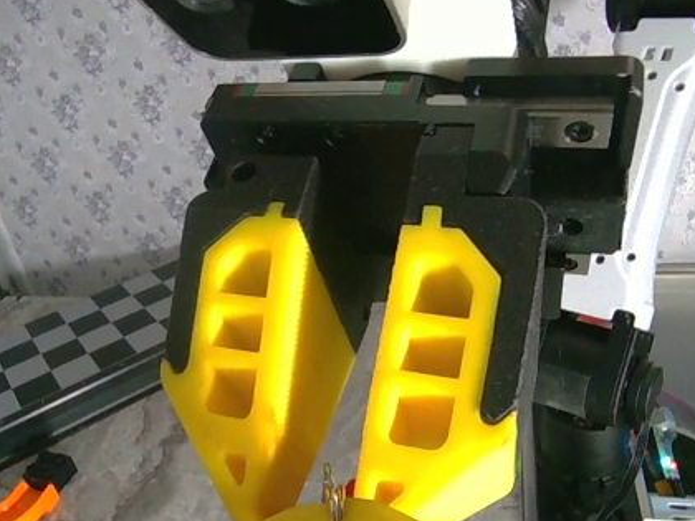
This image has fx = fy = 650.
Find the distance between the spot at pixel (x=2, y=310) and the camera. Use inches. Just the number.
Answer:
34.3
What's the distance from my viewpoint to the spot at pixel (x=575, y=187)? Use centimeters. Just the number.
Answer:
14.5
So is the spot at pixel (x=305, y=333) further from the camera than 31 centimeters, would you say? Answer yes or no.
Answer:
no
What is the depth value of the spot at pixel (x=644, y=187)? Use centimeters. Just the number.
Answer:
40.8
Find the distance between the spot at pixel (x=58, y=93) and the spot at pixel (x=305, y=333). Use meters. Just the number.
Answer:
0.782
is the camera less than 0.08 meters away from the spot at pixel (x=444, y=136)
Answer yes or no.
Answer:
no
